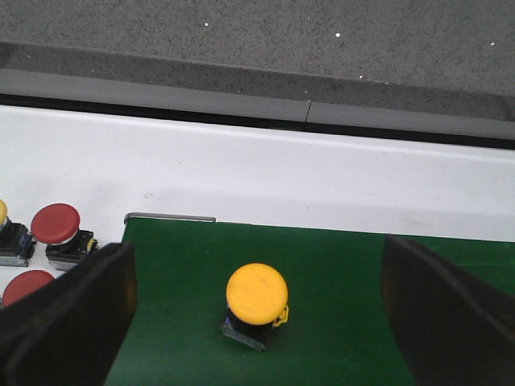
Judging by the image, how wide do you think the yellow button at pixel 256,293 is? Round it.
4 cm
What is the depth value of the red button at pixel 56,223? Round it.
33 cm
Can you estimate how far the yellow button at pixel 256,293 is from the red button at pixel 56,223? Round it.
18 cm
Tell me the distance between the camera and the yellow button at pixel 256,293. Round it.
25 cm
